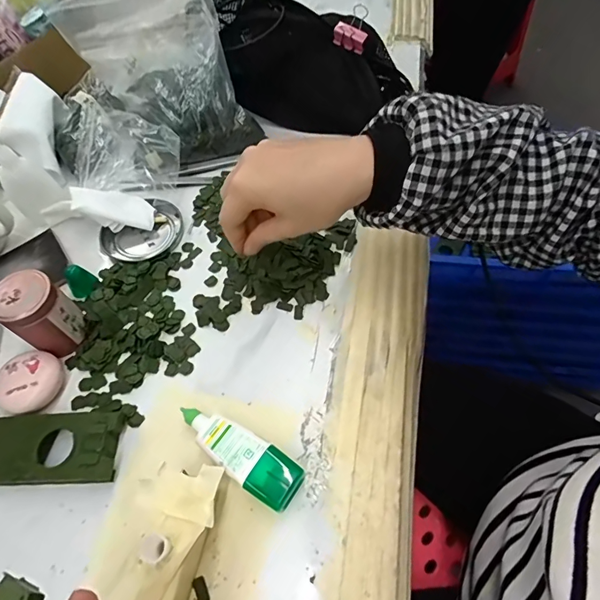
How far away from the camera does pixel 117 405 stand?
1.027 feet

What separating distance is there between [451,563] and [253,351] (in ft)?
1.311

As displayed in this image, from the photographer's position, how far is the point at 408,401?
309 mm

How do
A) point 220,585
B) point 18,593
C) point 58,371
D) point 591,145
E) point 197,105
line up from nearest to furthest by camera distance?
point 18,593 < point 220,585 < point 591,145 < point 58,371 < point 197,105

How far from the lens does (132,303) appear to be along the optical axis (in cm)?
35.8

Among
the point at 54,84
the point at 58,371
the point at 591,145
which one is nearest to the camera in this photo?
the point at 591,145

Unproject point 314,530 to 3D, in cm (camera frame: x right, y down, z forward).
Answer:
(0.9, 15.0, 26.4)

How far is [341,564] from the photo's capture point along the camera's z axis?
25.3 cm

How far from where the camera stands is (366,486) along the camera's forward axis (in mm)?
276

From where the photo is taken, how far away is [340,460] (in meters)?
0.284

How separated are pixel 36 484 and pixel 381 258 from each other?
31.6cm

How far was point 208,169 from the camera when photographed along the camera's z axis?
17.55 inches

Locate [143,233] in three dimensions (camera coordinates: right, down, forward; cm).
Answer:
(-15.6, -6.6, 40.5)

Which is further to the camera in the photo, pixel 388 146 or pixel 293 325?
pixel 293 325

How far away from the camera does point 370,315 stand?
33.6cm

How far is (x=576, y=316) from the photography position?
1.613 ft

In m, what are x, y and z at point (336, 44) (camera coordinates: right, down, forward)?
(0.037, -0.260, 0.414)

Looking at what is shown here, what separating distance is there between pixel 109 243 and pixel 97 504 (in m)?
0.234

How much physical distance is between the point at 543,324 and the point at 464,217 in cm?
32.3

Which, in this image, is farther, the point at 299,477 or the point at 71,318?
the point at 71,318

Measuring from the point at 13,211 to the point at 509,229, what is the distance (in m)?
0.450

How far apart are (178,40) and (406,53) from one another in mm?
316

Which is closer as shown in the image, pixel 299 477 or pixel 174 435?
pixel 299 477
